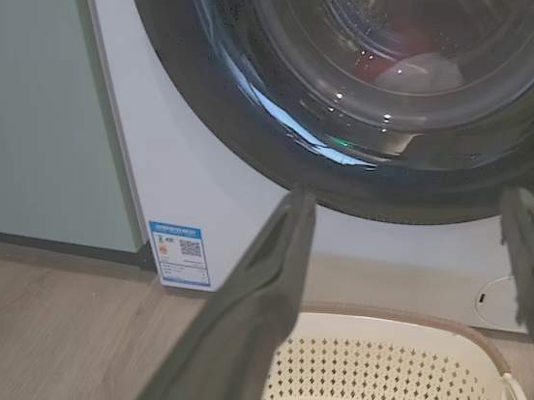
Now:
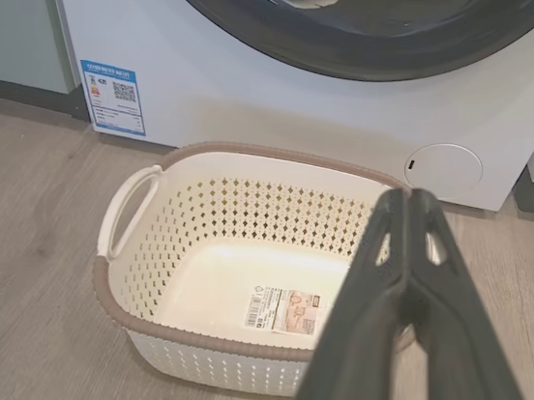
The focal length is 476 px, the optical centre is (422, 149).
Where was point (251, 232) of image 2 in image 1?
[318, 389]
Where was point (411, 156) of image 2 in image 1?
[481, 289]
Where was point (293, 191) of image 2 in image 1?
[361, 345]
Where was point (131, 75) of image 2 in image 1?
[196, 232]
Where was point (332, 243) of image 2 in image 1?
[404, 398]
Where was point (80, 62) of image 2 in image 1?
[148, 222]
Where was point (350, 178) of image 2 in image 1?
[420, 329]
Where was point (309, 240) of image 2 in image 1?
[379, 394]
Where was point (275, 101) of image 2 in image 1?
[337, 246]
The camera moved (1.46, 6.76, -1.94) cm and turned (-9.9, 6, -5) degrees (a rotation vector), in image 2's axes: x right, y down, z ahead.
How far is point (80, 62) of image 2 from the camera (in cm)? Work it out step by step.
Match in image 1: (148, 222)
Lens distortion: too large to triangulate
Estimated depth ≈ 57.6 cm
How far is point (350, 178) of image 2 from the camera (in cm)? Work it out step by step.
Match in image 1: (420, 329)
Lens distortion: small
Without the rotation = (420, 329) rotated by (9.9, -6, 5) degrees = (360, 238)
Disparity in y = 238 - 178 = 60 px
Pixels from centre = 238 - 149 = 89 px
Depth = (focal length * move down - pixels from centre * move ahead) / disparity = (476 * 6.76 - 89 * (-1.94)) / 60 = (3217.76 - (-172.66)) / 60 = 3390.42 / 60 = 56.5 cm
